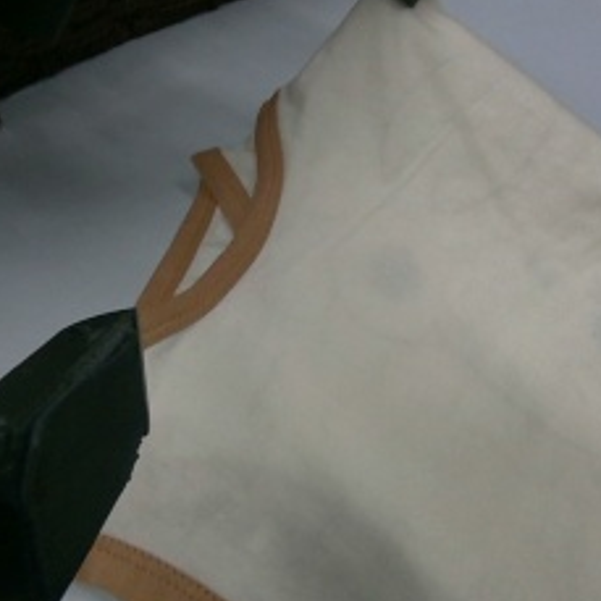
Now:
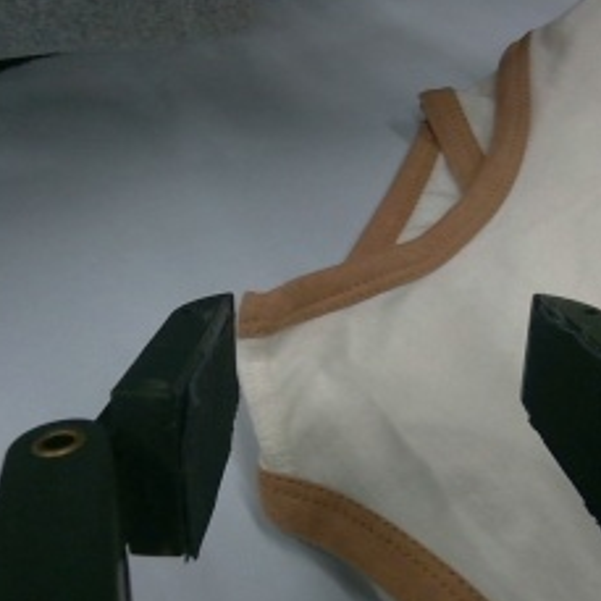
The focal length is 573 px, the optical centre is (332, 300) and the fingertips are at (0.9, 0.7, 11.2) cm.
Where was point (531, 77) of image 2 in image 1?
[280, 131]
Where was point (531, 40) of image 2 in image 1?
[278, 99]
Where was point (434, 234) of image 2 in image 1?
[204, 283]
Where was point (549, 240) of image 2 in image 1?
[305, 273]
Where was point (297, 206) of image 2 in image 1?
[86, 274]
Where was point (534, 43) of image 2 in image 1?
[280, 101]
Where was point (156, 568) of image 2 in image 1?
out of view
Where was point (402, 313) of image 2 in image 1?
[172, 360]
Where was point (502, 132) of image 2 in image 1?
[262, 182]
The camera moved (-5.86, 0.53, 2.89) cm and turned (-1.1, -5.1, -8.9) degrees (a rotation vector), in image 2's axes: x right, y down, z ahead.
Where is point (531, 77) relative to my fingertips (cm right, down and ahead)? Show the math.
Same point in image 1: (280, 131)
Lens distortion: small
Without the rotation = (280, 131) rotated by (1.1, 5.1, 8.9) degrees = (358, 117)
Shift in x = 358 − 531 = -173 px
Pixels from centre = 358 − 332 = 26 px
Depth = (focal length × move right − pixels from centre × move ahead) / shift = (573 × (-5.86) − 26 × 2.89) / (-173) = (-3357.78 − 75.14) / (-173) = -3432.92 / (-173) = 19.8 cm
Right of the camera = (x − centre x) × depth / focal length = (531 − 332) × 19.8 / 573 = 6.9 cm
Down from the camera = (y − centre y) × depth / focal length = (77 − 300) × 19.8 / 573 = -7.7 cm
Offset = (right, down, depth) − fingertips = (6.9, -7.7, 19.8) − (0.9, 0.7, 11.2) = (6.0, -8.4, 8.6) cm
Is that point where the fingertips would close? no
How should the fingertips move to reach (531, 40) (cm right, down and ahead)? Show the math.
Same point in image 1: (278, 99)
Lens distortion: small
Without the rotation = (278, 99) rotated by (1.1, 5.1, 8.9) degrees = (361, 85)
Shift in x = 361 − 531 = -170 px
Pixels from centre = 361 − 332 = 29 px
Depth = (focal length × move right − pixels from centre × move ahead) / shift = (573 × (-5.86) − 29 × 2.89) / (-170) = (-3357.78 − 83.81) / (-170) = -3441.59 / (-170) = 20.2 cm
Right of the camera ≈ 7.1 cm
Down from the camera ≈ -9.3 cm
Offset = (right, down, depth) − fingertips = (7.1, -9.3, 20.2) − (0.9, 0.7, 11.2) = (6.2, -10.0, 9.0) cm
Is that point where the fingertips would close? no
